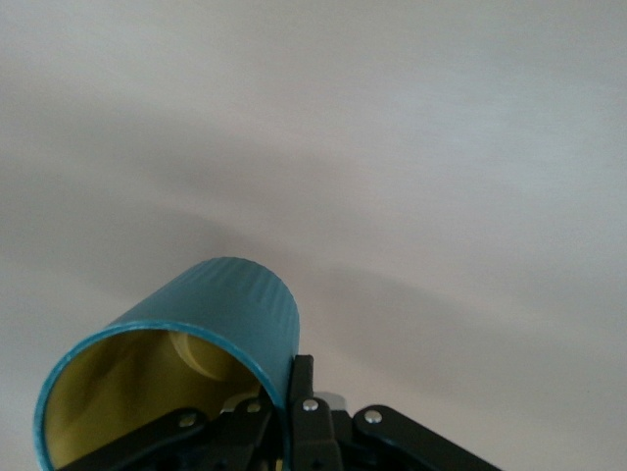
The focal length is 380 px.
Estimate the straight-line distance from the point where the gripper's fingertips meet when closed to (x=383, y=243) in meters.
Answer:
0.170

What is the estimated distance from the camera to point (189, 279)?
0.518 ft

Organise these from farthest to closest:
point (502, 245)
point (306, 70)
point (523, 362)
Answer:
point (523, 362) → point (502, 245) → point (306, 70)

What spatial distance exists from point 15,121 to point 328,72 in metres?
0.261

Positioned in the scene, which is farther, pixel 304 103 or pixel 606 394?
pixel 606 394

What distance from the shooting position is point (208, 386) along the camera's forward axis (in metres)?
0.196

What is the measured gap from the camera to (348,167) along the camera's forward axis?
29.9cm

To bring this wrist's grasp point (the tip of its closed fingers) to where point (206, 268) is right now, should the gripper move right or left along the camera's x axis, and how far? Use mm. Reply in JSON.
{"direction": "left", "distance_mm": 40}

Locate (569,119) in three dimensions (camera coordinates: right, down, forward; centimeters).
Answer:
(18.8, -8.7, 27.8)

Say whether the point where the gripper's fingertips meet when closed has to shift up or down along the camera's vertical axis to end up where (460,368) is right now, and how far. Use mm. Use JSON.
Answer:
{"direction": "down", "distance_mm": 56}

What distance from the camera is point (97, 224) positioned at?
326 millimetres

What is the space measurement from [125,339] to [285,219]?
0.171 m

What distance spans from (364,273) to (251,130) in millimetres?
148

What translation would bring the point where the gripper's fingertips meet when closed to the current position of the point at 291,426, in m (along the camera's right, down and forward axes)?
(0.004, -0.004, -0.052)

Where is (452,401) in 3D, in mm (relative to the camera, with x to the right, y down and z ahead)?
(123, 149, 341)

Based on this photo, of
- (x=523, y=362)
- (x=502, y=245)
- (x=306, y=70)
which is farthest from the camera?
(x=523, y=362)

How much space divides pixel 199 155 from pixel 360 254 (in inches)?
6.05

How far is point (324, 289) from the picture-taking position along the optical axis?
1.065 feet

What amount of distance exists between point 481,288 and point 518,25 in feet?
0.654

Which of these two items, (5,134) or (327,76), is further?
(5,134)

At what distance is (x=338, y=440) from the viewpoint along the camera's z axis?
0.107 metres

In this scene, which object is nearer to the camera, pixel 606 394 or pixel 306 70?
pixel 306 70

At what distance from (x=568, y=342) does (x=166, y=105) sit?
0.386 meters

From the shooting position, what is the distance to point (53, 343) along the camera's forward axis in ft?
1.176

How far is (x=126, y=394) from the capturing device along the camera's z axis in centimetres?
16.2

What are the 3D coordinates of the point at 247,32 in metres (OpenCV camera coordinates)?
(-0.051, -0.152, 0.281)

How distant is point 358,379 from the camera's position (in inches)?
13.49
